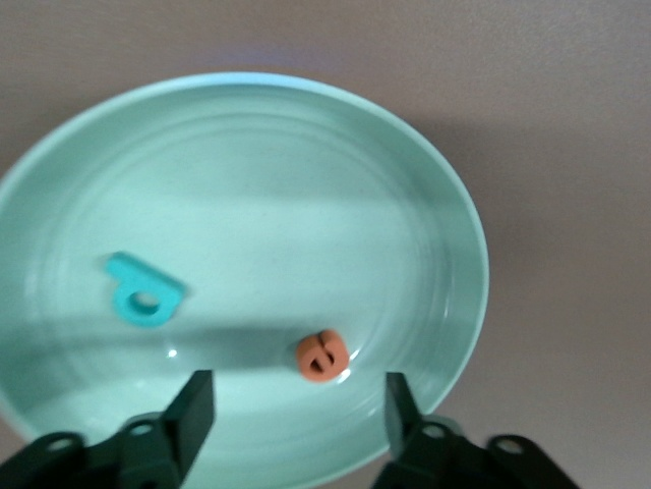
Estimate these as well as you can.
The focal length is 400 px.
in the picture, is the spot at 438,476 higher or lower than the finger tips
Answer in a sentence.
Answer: The spot at 438,476 is lower in the picture.
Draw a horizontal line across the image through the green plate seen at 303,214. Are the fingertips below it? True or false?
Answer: True.
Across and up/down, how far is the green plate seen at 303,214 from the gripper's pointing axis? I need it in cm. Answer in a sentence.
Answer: The in-plane displacement from the gripper axis to the green plate seen at 303,214 amounts to 0.1cm to the right and 7.2cm up.
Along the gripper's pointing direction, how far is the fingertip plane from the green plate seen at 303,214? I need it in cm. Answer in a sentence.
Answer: The approach depth from the fingertips to the green plate seen at 303,214 is about 0.8cm.
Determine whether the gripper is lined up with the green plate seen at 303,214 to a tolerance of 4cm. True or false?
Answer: false
